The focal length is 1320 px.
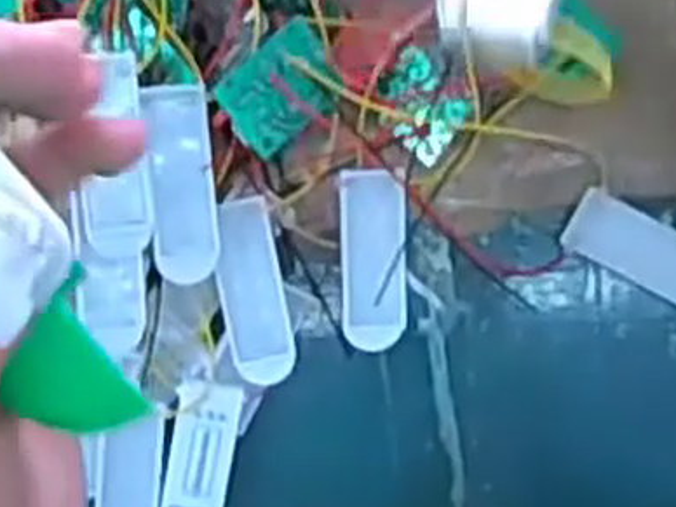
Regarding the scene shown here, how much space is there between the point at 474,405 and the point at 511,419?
0.01 m

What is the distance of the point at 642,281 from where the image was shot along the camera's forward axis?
422mm

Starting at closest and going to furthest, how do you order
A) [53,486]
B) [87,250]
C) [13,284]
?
1. [13,284]
2. [53,486]
3. [87,250]

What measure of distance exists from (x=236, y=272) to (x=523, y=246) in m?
0.09

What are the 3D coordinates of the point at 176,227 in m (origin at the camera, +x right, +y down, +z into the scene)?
(-0.048, -0.008, 0.395)

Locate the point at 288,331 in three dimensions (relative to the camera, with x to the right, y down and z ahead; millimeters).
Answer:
(-16, 25, 411)

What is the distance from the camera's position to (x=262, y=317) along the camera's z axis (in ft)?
1.34

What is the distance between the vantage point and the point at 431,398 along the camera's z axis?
1.392 feet

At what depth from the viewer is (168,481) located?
41.3 cm

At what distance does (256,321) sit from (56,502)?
14.1cm

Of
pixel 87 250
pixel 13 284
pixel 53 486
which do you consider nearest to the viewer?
pixel 13 284

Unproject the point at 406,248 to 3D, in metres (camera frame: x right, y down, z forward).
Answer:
(0.022, -0.001, 0.420)

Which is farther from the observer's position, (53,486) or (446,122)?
(446,122)

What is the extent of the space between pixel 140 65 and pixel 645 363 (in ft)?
0.60

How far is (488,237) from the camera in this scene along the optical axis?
42.2 cm

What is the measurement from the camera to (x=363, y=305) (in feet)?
1.37

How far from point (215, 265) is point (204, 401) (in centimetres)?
4.4

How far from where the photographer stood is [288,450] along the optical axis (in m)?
0.42

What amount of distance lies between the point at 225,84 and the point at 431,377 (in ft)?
0.38

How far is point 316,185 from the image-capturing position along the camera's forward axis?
414 millimetres

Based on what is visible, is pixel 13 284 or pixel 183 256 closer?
pixel 13 284

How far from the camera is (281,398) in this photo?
424 mm

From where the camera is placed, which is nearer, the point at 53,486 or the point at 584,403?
the point at 53,486
